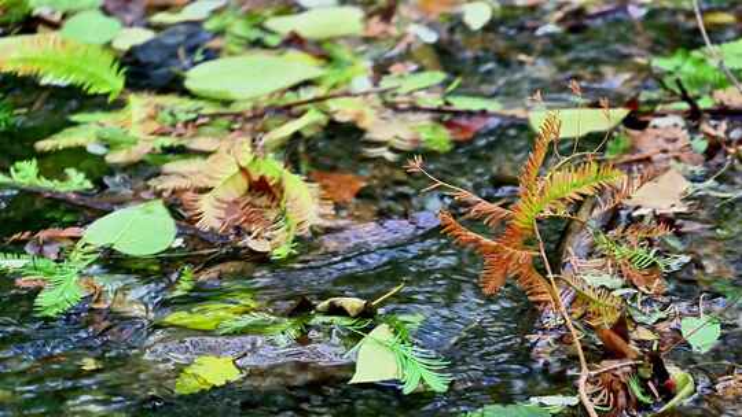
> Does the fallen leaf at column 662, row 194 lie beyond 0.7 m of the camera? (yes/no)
Yes.
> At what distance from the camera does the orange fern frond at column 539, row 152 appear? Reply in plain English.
Judging by eye, the orange fern frond at column 539, row 152 is 1.08 m from the camera.
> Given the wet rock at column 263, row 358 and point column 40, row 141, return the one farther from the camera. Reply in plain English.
Depth comparison of the wet rock at column 263, row 358 and point column 40, row 141: the farther is point column 40, row 141.
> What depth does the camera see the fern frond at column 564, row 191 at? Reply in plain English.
The depth of the fern frond at column 564, row 191 is 1.10 m.
